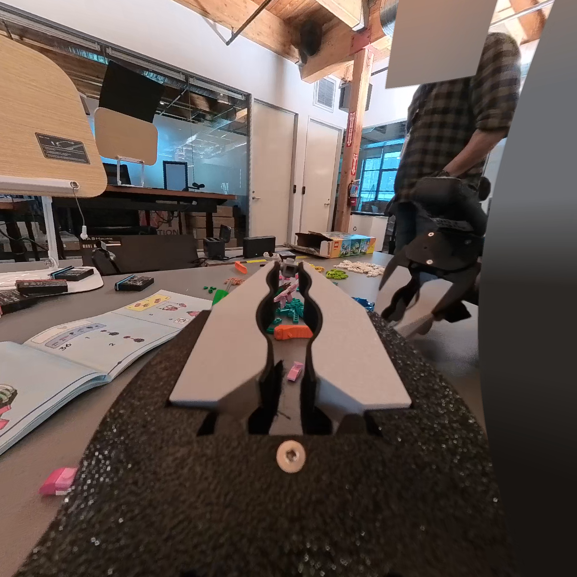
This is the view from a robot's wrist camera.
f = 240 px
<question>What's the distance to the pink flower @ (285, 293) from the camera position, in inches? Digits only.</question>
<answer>13.2</answer>
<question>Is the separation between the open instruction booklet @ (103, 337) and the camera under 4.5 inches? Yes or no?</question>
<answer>No.</answer>
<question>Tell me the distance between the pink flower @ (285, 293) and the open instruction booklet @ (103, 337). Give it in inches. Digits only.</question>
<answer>8.5</answer>
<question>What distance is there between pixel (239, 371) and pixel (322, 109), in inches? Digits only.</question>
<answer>228.4</answer>
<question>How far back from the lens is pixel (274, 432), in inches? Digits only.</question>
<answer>7.1</answer>
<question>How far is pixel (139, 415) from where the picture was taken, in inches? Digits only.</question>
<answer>2.4</answer>
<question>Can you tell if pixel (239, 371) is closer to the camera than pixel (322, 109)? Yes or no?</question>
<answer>Yes.</answer>
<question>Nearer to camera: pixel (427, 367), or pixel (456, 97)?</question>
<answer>pixel (427, 367)</answer>
